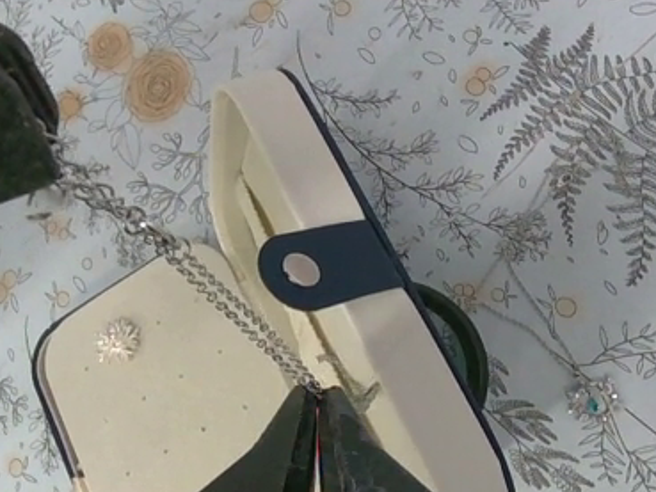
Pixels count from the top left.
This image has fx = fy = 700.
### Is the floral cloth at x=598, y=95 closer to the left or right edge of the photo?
Right

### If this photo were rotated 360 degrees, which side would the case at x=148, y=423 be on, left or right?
Left

